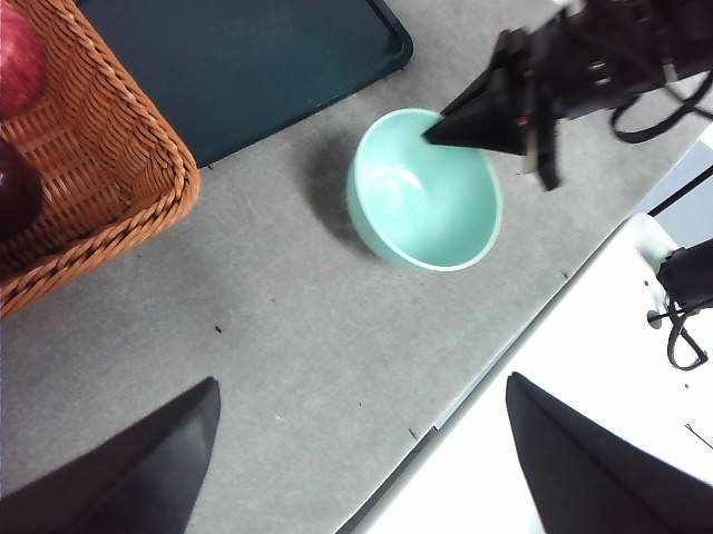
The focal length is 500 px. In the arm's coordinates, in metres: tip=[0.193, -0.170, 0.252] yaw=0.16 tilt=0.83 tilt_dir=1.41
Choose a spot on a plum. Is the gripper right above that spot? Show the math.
Plum: at (17, 193)
Going straight down, the gripper lands at: (247, 452)
Offset right in the picture ≈ -0.140 m
Offset up in the picture ≈ 0.122 m
Picture right, in the arm's axes = (cos(yaw), sin(yaw)) = (cos(0.16), sin(0.16)) = (0.987, 0.159)
Picture up, in the arm's axes = (-sin(yaw), cos(yaw)) = (-0.159, 0.987)
Move = offset right × picture right + offset up × picture up = -0.140 × (0.987, 0.159) + 0.122 × (-0.159, 0.987) = (-0.158, 0.098) m
New position = tip + move = (0.193, -0.170) + (-0.158, 0.098) = (0.035, -0.072) m
Distance to move = √((-0.158)² + 0.098²) = 0.186 m
Lined up (within 0.02 m)? 0.186 ≥ 0.02, so no
